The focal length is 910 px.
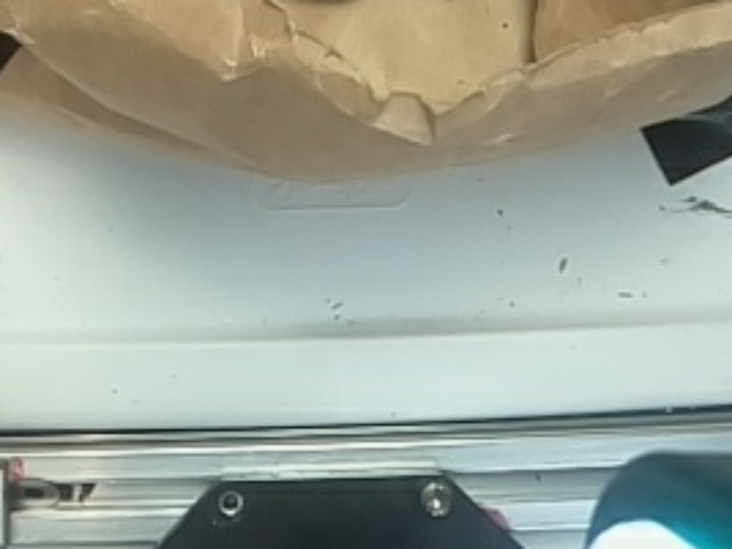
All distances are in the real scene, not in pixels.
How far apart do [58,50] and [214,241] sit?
12.1 cm

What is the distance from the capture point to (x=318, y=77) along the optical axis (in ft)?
0.528

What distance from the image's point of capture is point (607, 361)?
0.974 feet

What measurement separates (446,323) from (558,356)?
0.036 m

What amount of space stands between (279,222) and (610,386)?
0.378 ft

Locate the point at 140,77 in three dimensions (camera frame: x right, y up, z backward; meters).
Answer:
(-0.041, 0.037, -0.164)

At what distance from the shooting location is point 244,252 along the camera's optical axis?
0.921 ft

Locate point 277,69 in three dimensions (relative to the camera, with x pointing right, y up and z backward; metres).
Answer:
(-0.015, 0.036, -0.158)

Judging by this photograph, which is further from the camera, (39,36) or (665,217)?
(665,217)

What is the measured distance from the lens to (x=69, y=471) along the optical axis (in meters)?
0.273

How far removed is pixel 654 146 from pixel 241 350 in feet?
0.470

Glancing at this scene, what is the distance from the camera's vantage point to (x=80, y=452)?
0.273 meters

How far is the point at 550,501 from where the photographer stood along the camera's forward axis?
0.968ft

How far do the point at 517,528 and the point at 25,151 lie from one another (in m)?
0.194

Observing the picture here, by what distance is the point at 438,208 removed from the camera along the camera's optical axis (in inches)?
11.39

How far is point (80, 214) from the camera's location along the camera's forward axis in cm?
27.4

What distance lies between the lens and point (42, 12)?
15.7 centimetres

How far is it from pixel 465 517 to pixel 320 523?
41 millimetres

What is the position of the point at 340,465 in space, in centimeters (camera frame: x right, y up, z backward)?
(-0.8, -5.9, -28.5)
